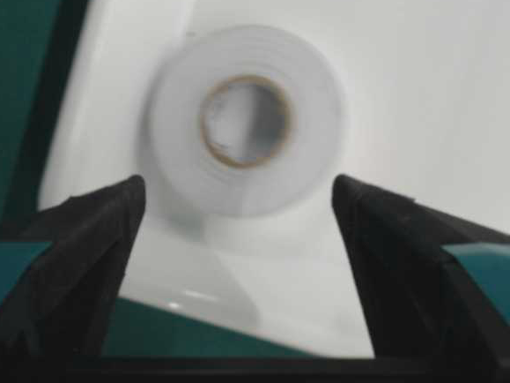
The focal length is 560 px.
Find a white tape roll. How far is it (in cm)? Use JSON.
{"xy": [247, 109], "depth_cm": 23.2}
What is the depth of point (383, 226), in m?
0.12
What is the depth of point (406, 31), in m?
0.23
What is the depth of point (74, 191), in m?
0.23
